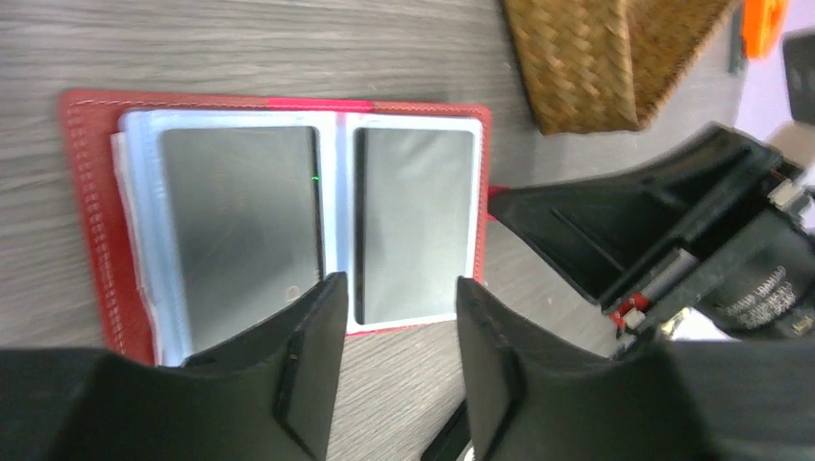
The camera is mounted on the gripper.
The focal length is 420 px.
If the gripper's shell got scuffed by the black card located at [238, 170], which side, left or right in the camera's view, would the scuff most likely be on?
Left
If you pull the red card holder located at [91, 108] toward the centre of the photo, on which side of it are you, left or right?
Right
